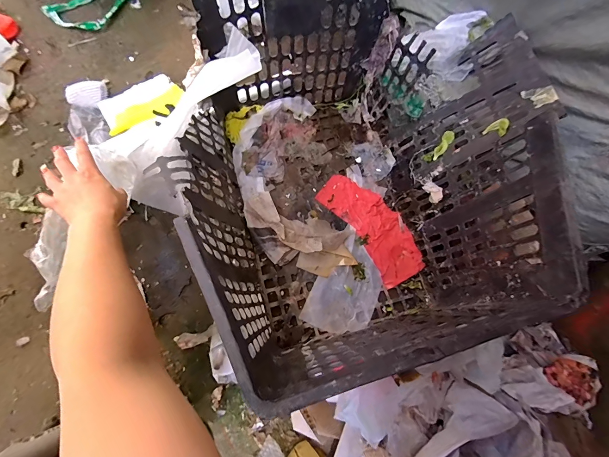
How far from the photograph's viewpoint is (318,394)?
0.294 metres

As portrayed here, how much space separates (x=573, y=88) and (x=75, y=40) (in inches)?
47.36

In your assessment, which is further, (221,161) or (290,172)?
(290,172)

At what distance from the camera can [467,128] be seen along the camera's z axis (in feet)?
1.931

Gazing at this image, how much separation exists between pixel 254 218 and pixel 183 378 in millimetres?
375

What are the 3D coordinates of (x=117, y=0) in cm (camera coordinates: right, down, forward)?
(-53.7, -65.4, 83.0)

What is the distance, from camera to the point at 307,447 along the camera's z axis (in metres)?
0.574

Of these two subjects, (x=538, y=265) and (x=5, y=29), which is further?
(x=5, y=29)

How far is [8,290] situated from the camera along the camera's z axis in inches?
25.18

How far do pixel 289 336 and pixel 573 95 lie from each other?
2.419ft

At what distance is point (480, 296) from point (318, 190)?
41.0 centimetres

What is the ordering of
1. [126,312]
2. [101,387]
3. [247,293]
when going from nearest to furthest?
[101,387] < [126,312] < [247,293]

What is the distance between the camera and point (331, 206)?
0.714m

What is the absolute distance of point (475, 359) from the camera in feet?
1.668

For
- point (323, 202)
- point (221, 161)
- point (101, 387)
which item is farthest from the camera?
point (323, 202)

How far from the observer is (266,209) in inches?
25.67

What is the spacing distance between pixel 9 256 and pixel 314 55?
82.2cm

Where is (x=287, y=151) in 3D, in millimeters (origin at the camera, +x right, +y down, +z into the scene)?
(-45, -199, 747)

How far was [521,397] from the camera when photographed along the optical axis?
19.50 inches

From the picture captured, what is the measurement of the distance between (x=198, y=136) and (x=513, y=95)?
0.614 meters

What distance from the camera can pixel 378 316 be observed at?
65.7 cm

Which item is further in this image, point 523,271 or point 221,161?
point 221,161

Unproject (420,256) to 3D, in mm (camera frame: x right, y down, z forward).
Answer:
(272, 67, 680)
